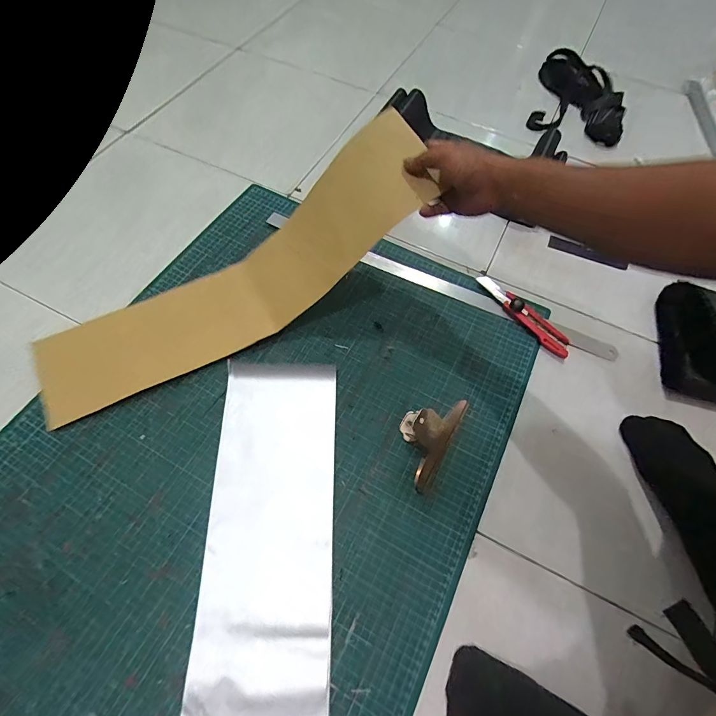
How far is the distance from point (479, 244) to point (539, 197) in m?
0.37

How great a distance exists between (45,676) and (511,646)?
483 millimetres

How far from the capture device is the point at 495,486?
0.49m

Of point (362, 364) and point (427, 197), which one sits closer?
point (427, 197)

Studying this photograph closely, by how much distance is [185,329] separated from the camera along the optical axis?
0.54m

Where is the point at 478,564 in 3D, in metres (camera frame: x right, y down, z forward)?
(0.146, 0.250, 0.449)

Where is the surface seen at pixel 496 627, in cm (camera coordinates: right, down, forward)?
(15.6, 30.3, 41.7)

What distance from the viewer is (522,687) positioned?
38.5 cm

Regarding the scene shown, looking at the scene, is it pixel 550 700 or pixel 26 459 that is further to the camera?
pixel 26 459

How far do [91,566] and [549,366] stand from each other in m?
0.65

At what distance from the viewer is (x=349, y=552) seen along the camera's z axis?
44.2 centimetres

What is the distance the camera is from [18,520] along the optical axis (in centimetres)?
43.7

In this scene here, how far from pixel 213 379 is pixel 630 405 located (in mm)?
613

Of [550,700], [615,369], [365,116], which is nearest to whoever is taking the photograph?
[550,700]

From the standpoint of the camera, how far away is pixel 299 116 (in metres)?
0.78

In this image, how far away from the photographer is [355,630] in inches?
16.11

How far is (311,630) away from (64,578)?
27.9cm

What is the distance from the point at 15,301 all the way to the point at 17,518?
13.05 inches

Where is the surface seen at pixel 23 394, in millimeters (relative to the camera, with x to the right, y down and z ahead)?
(-460, 50, 509)

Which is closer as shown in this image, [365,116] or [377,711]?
[377,711]

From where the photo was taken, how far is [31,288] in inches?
23.03

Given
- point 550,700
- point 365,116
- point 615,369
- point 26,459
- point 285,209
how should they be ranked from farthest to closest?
point 365,116
point 285,209
point 615,369
point 26,459
point 550,700

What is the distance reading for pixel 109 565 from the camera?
41.7 centimetres
